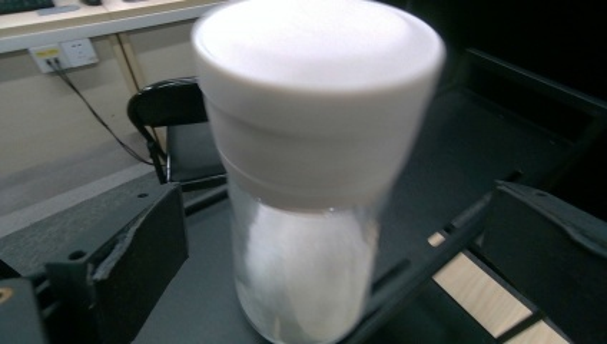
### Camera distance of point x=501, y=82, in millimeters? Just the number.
329

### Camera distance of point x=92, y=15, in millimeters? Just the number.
1031

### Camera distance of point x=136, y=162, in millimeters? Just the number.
1507

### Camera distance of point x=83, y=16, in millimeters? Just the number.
1020

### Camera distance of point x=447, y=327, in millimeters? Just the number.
429

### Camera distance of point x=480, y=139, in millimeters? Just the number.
304

